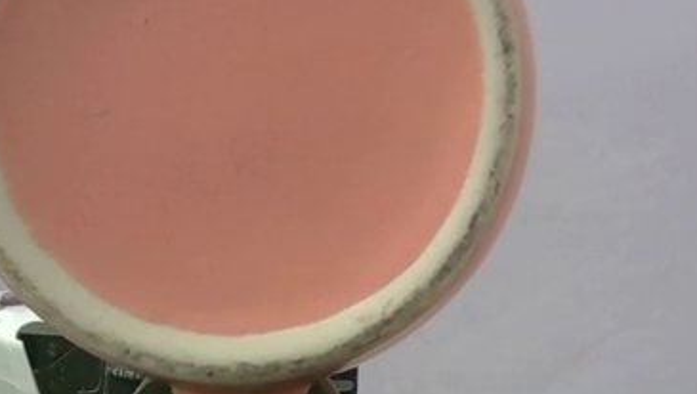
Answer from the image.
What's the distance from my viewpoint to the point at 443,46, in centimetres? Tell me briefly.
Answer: Seen from the camera, the point at 443,46 lies at a depth of 8.1 cm.
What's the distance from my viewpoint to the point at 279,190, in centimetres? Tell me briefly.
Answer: Seen from the camera, the point at 279,190 lies at a depth of 8.1 cm.
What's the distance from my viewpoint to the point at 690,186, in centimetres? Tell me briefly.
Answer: Seen from the camera, the point at 690,186 lies at a depth of 84.5 cm.
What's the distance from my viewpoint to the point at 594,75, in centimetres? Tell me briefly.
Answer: Seen from the camera, the point at 594,75 lies at a depth of 81.9 cm.
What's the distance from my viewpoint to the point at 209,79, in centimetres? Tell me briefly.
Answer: Seen from the camera, the point at 209,79 lies at a depth of 8.0 cm.
